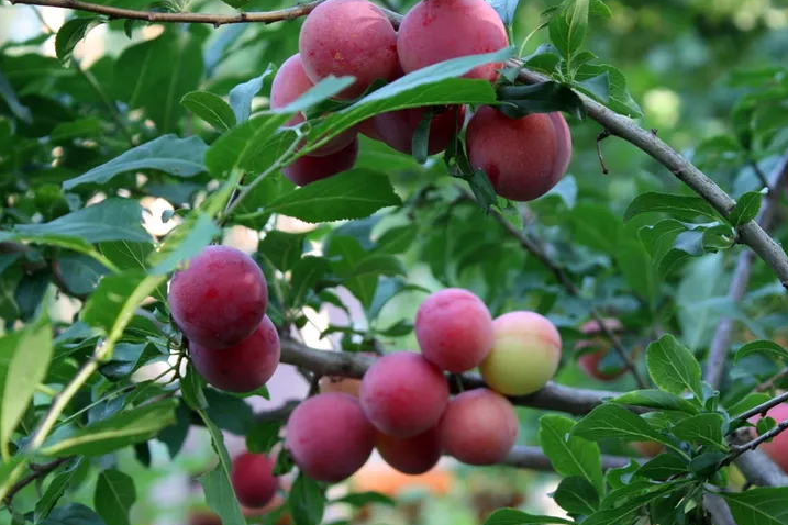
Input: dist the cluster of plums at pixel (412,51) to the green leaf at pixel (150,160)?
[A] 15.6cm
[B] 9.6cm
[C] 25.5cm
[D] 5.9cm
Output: [B] 9.6cm
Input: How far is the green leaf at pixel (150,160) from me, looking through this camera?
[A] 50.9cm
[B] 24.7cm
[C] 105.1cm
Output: [A] 50.9cm
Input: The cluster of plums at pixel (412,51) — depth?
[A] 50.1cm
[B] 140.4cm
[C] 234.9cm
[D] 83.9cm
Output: [A] 50.1cm
